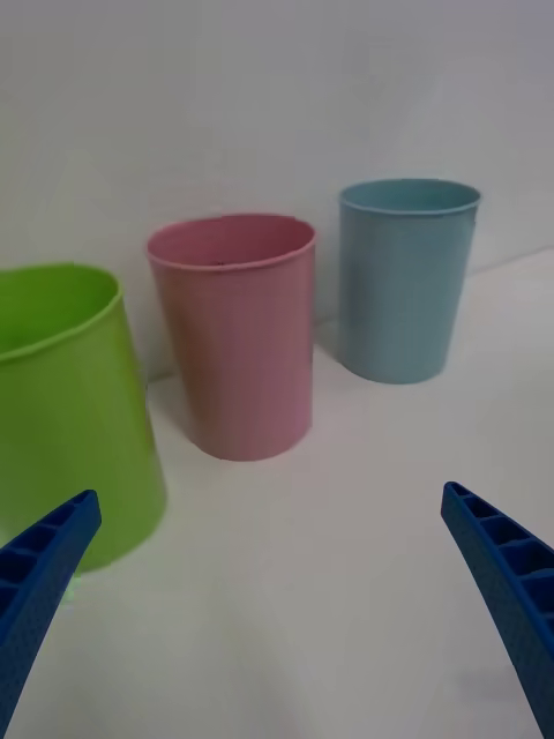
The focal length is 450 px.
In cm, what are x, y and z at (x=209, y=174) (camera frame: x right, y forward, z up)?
(-7.7, 52.7, 23.0)

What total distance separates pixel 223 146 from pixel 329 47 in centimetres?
16.7

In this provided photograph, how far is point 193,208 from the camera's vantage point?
538mm

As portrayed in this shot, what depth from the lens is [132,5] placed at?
1.404ft

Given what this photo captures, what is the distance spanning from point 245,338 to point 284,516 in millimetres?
171

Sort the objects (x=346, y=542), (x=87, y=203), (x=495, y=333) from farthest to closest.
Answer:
(x=495, y=333) > (x=87, y=203) > (x=346, y=542)

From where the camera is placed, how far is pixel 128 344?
34.8 cm

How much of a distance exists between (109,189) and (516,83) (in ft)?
1.99

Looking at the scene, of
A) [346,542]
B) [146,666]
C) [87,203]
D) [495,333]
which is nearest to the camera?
[146,666]

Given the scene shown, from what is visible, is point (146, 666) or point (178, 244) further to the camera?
point (178, 244)

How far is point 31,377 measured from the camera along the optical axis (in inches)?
11.00

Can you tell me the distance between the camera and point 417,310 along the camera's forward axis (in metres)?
0.52

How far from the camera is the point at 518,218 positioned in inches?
31.83

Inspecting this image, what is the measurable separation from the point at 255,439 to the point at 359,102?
0.44 meters

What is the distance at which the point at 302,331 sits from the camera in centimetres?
43.8

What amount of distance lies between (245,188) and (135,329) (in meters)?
0.22

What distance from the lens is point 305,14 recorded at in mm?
491

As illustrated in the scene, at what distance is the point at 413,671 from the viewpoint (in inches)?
12.01

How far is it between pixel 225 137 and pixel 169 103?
0.07 metres

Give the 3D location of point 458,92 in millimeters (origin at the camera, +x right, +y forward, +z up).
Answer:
(254, 623, 387)

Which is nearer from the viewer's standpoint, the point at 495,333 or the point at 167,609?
the point at 167,609

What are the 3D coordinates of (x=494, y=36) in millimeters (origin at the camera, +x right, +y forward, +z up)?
(295, 606, 452)

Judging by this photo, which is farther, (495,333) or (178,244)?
(495,333)
